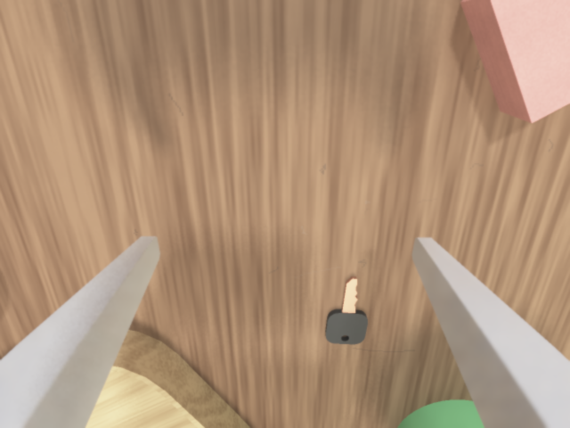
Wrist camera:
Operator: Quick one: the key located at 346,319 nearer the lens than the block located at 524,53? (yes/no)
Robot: No
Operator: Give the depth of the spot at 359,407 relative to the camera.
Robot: 21.3 cm
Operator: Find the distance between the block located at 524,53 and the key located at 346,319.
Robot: 12.8 cm
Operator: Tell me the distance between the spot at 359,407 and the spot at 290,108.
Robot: 17.1 cm
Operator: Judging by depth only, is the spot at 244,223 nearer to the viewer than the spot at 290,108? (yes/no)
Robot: No
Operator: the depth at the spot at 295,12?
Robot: 12.7 cm
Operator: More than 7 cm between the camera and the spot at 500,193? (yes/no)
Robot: Yes
